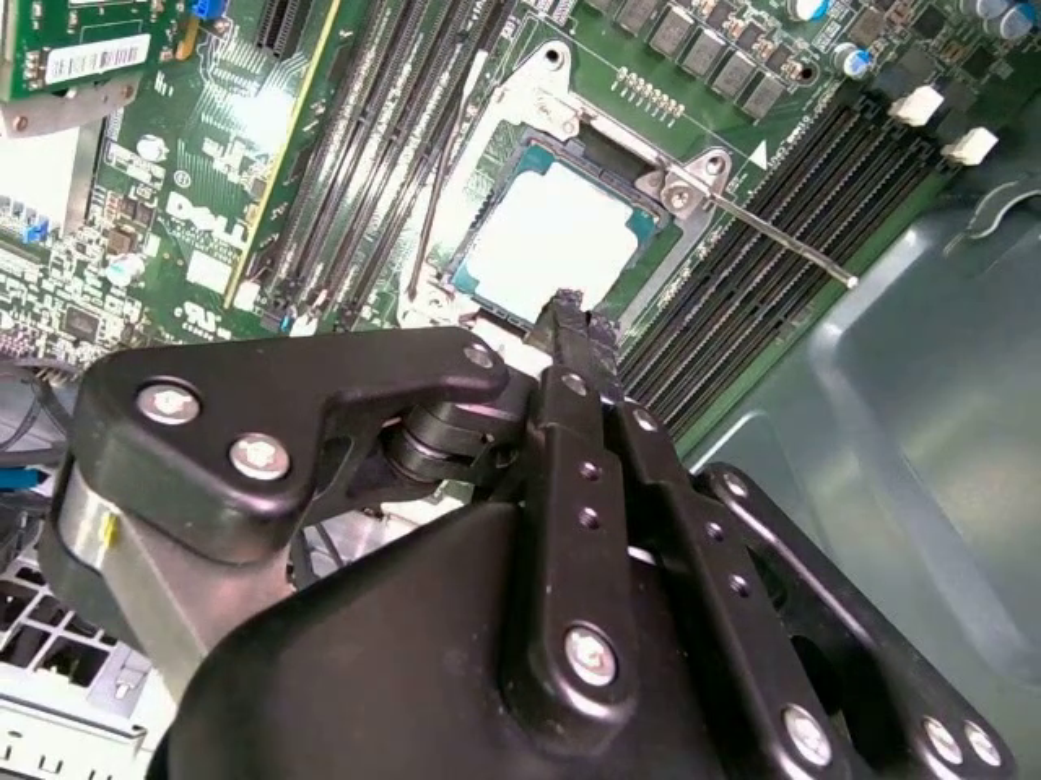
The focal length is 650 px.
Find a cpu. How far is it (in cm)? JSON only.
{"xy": [547, 241], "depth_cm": 19.7}
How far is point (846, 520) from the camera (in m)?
0.17
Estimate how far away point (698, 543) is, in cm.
8.8
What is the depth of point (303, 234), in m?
0.20
